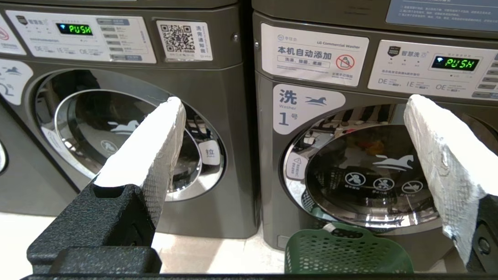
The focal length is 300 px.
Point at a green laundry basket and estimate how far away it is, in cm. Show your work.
Pixel: (322, 253)
Endpoints: (286, 248), (401, 247)
Size in pixels = sqrt((401 - 286)^2 + (248 - 247)^2) = 115 px
True size ≈ 35.6 cm
Distance = focal length * true size / size in pixels = 300 * 35.6 / 115 = 92.9 cm
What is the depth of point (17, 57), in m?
0.666
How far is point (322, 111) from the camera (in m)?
0.638
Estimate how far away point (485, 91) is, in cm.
54.2
